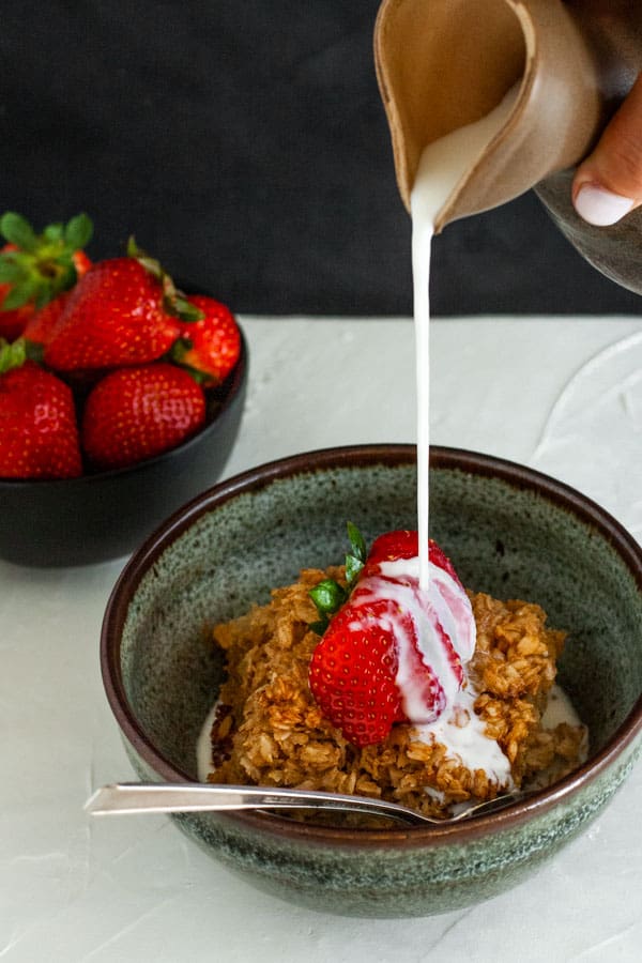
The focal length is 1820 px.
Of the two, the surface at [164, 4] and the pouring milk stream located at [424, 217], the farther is the surface at [164, 4].
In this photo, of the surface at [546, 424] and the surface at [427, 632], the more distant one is the surface at [546, 424].
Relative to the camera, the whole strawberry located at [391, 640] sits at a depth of 51.5 centimeters.
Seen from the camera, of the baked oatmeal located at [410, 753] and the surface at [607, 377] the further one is the surface at [607, 377].
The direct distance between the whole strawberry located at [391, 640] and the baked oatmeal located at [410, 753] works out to 3.2 centimeters.
